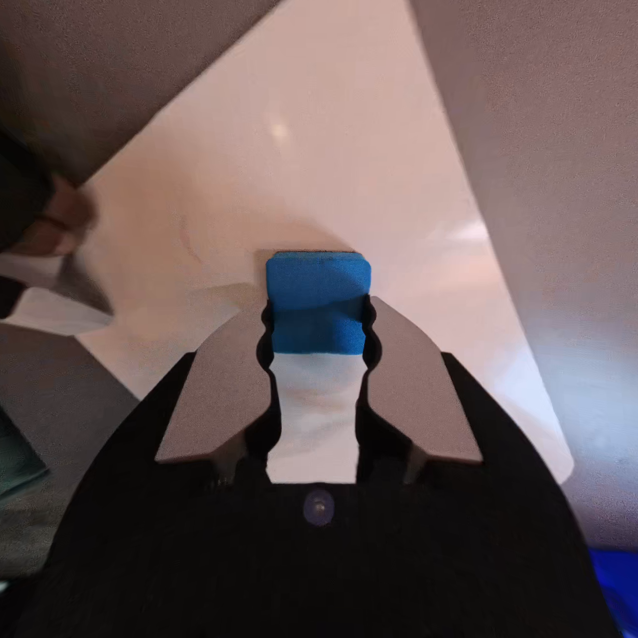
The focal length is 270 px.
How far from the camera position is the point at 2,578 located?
5.087 feet

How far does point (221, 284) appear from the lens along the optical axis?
151 mm

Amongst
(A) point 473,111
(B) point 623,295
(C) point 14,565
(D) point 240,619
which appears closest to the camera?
(D) point 240,619

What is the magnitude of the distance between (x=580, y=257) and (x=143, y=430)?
199 millimetres

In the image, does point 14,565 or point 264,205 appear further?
point 14,565

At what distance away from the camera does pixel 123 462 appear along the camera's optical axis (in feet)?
0.198

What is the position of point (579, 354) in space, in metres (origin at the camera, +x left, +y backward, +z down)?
(-0.152, -0.156, 0.020)

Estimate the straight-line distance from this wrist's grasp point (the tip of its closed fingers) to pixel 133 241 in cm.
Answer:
10.6

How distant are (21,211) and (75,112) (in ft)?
0.230

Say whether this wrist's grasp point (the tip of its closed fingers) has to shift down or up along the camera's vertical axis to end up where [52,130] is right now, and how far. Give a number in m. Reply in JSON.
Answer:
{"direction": "up", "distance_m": 0.082}

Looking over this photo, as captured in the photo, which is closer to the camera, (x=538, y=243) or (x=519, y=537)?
(x=519, y=537)

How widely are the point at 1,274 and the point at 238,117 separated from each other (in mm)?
111

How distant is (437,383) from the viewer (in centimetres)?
8.0

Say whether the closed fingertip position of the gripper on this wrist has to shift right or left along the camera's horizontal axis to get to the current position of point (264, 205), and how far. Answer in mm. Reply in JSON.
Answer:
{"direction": "left", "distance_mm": 27}

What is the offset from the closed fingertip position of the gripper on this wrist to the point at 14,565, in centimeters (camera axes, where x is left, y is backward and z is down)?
(169.4, -134.6, 138.2)

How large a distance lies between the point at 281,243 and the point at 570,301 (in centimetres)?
15.9

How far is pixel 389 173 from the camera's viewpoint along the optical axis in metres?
0.127

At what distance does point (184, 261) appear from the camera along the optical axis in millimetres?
147

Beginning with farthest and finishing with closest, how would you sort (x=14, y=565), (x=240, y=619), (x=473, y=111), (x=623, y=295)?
(x=14, y=565) → (x=623, y=295) → (x=473, y=111) → (x=240, y=619)

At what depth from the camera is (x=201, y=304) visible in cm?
15.6

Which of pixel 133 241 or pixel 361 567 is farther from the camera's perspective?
pixel 133 241

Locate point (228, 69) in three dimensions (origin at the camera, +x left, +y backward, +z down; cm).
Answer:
(3.9, -11.6, -10.8)

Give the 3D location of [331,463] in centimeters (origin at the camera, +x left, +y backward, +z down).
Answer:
(-0.9, -19.7, 10.6)

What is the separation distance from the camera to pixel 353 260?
0.406ft

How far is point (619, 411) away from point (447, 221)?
0.169 m

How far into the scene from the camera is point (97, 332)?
16.7cm
